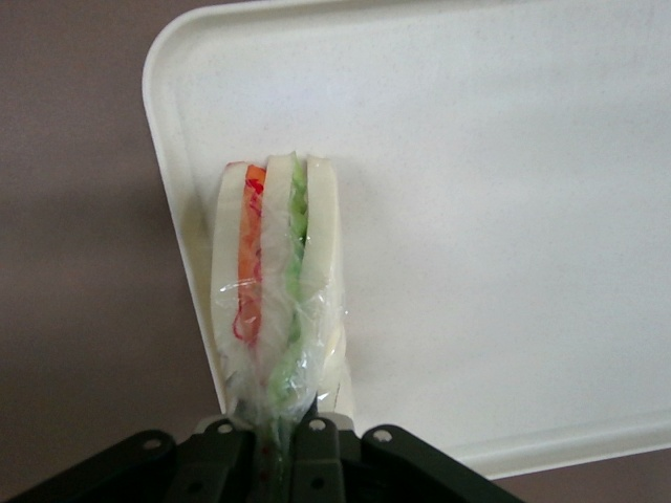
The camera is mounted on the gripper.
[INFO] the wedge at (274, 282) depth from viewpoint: 131mm.
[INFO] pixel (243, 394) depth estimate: 121mm.
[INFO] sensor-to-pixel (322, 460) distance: 96mm.
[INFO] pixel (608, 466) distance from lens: 268mm.
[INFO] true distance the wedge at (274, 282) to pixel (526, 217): 147mm.
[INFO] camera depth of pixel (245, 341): 126mm.
